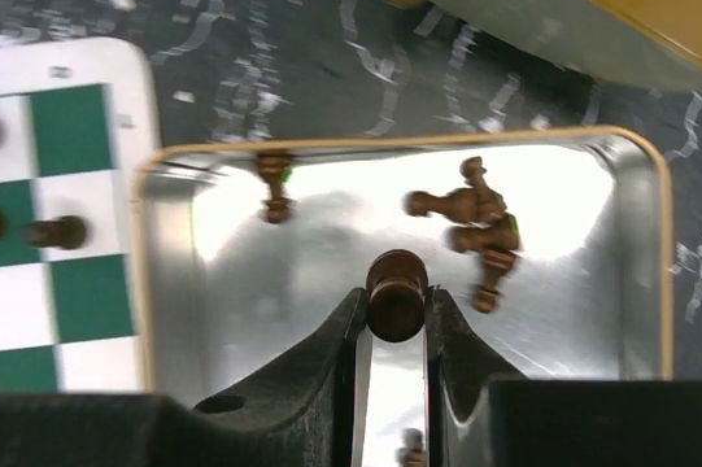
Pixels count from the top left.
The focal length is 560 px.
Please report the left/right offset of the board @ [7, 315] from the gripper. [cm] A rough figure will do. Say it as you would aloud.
left by eighteen centimetres
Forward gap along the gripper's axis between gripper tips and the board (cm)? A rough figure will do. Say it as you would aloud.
five centimetres
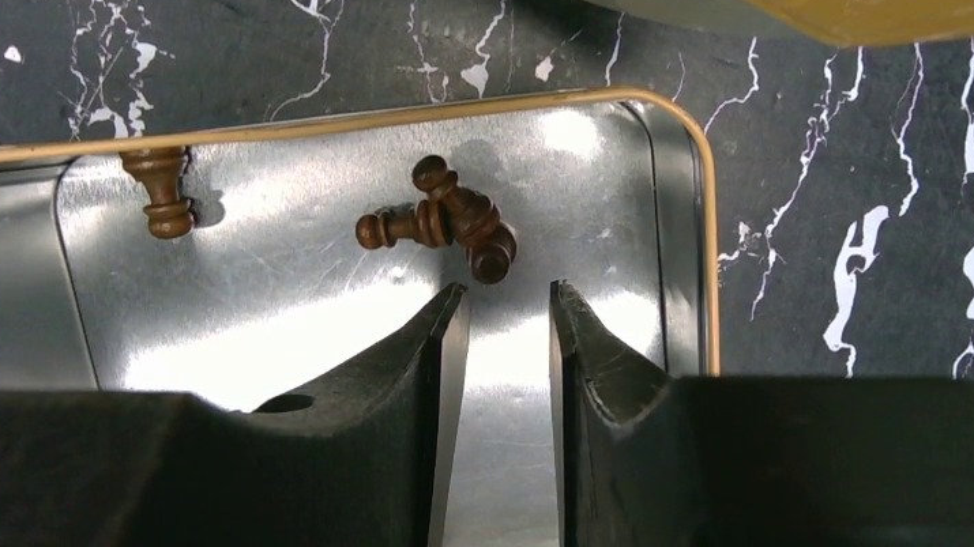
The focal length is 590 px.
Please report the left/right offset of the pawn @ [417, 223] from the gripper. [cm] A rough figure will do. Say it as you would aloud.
left by three centimetres
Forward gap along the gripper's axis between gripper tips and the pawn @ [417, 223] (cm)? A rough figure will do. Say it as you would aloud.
three centimetres
